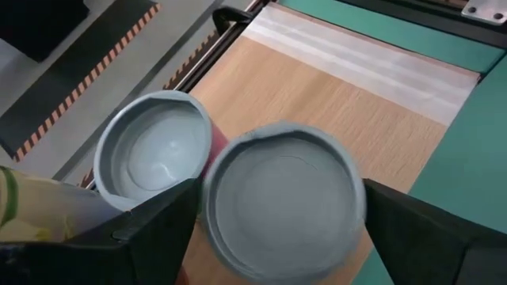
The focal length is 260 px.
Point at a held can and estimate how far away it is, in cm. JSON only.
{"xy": [283, 202], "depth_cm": 10.4}
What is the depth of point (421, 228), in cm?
7.1
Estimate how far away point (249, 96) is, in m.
0.22
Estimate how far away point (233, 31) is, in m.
0.45
